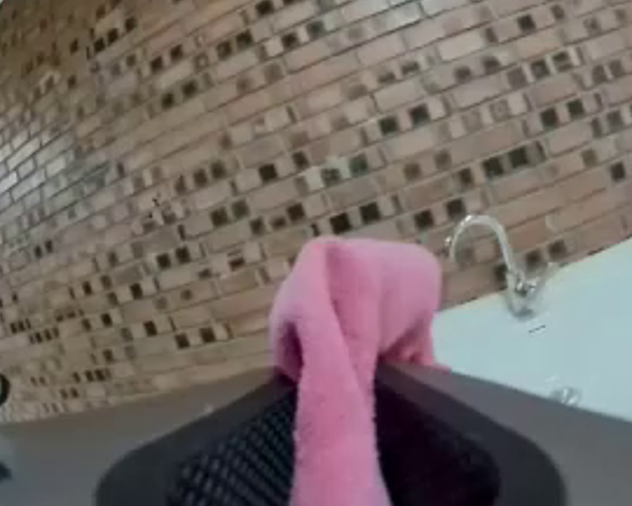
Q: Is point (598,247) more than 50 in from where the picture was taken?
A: nope
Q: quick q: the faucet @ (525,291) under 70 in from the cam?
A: yep
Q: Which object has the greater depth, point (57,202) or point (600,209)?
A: Point (57,202).
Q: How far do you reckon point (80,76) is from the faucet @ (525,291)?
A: Roughly 55.5 in.
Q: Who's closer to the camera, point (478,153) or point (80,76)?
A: Point (478,153) is the nearer one.
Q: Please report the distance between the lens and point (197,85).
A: That's 34.1 in.
